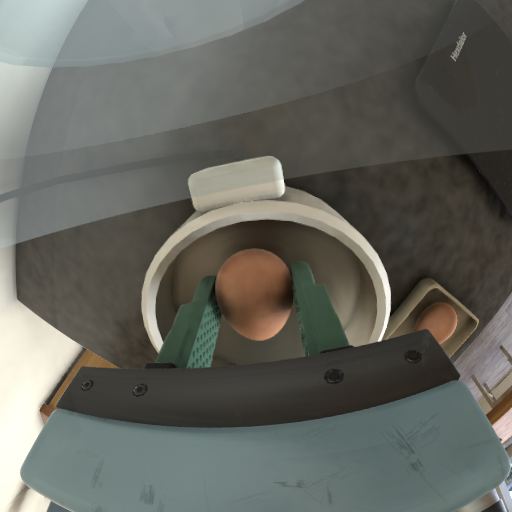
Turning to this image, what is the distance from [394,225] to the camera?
0.208m

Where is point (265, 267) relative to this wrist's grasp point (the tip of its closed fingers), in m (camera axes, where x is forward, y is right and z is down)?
(-0.028, 0.005, -0.011)

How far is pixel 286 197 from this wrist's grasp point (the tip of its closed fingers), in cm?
5.3

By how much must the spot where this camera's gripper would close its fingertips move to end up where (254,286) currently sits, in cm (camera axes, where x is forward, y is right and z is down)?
(-3.2, -0.1, -0.2)

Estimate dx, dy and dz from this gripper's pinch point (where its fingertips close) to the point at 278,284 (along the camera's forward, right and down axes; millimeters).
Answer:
(-28, 11, -3)

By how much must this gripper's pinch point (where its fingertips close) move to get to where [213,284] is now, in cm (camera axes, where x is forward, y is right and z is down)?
(-1.3, -2.3, -0.1)

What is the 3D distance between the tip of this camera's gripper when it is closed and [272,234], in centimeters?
3.9

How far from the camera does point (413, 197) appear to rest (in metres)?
0.197

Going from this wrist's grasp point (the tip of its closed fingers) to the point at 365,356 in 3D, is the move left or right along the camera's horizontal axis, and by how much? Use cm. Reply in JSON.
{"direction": "right", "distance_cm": 2.7}

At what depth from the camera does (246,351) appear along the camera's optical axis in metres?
0.216

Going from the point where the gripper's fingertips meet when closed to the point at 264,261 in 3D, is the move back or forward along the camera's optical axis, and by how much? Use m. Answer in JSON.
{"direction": "back", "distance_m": 0.026}

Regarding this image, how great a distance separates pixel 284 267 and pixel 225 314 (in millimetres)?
39

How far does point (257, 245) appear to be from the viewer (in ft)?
0.579

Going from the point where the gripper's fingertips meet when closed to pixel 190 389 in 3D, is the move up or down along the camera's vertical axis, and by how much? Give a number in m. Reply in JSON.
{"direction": "down", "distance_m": 0.017}

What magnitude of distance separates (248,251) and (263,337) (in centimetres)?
4.8

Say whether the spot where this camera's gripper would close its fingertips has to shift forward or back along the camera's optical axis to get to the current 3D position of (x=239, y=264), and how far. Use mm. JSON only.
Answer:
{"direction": "back", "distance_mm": 27}

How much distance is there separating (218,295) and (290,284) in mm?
37

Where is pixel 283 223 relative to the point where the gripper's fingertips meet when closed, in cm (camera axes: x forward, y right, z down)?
(1.8, 1.8, -3.8)

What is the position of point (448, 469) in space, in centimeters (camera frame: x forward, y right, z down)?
(2.4, 3.3, 3.7)

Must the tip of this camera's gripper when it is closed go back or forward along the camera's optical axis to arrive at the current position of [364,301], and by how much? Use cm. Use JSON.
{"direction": "forward", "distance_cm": 2.9}
